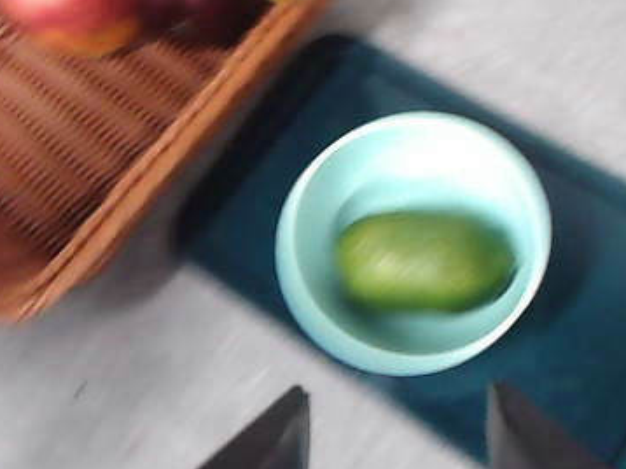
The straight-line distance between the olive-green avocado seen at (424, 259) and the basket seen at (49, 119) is 24.5 cm.
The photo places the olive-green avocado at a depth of 35.2 cm.
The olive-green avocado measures 4.6 cm across.
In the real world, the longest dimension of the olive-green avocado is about 8.4 cm.
